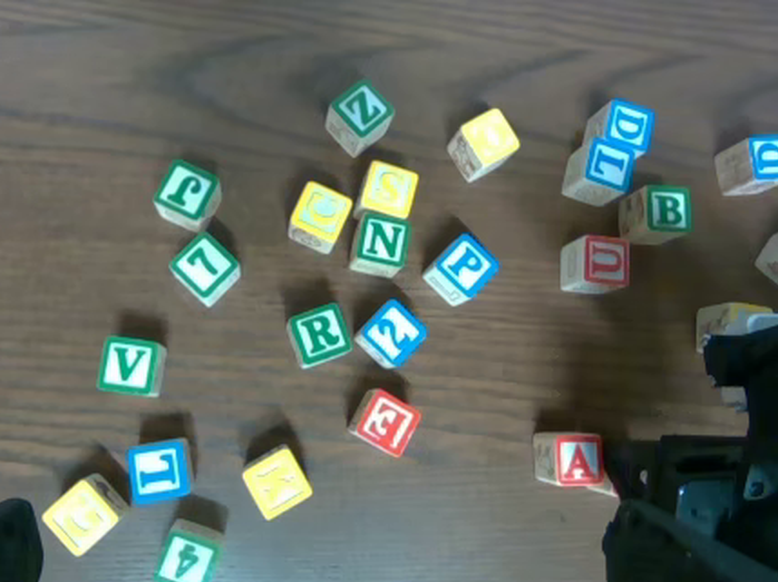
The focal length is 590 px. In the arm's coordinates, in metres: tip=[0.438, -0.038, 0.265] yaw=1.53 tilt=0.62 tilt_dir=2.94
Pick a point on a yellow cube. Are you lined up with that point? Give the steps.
Yellow cube: pixel (274, 479)
Spot straight below the gripper: (265, 453)
Error right in the picture ≈ 0.005 m
Error up in the picture ≈ -0.015 m
Picture right, in the arm's axes = (cos(yaw), sin(yaw)) = (cos(1.53), sin(1.53)) = (0.041, 0.999)
Picture up, in the arm's axes = (-sin(yaw), cos(yaw)) = (-0.999, 0.041)
Move = error right × picture right + error up × picture up = 0.005 × (0.041, 0.999) + (-0.015) × (-0.999, 0.041) = (0.015, 0.004) m
Goal = tip + move = (0.438, -0.038) + (0.015, 0.004) = (0.453, -0.034) m
Distance to move = √(0.015² + 0.004²) = 0.016 m
Lined up (within 0.02 m)? 0.016 < 0.02, so yes
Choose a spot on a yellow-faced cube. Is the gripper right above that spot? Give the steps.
Yellow-faced cube: pixel (89, 508)
Spot straight below the gripper: (265, 453)
Error right in the picture ≈ -0.095 m
Error up in the picture ≈ -0.030 m
Picture right, in the arm's axes = (cos(yaw), sin(yaw)) = (cos(1.53), sin(1.53)) = (0.041, 0.999)
Picture up, in the arm's axes = (-sin(yaw), cos(yaw)) = (-0.999, 0.041)
Move = error right × picture right + error up × picture up = -0.095 × (0.041, 0.999) + (-0.030) × (-0.999, 0.041) = (0.026, -0.096) m
Goal = tip + move = (0.438, -0.038) + (0.026, -0.096) = (0.464, -0.134) m
Distance to move = √(0.026² + (-0.096)²) = 0.099 m
Lined up (within 0.02 m)? 0.099 ≥ 0.02, so no
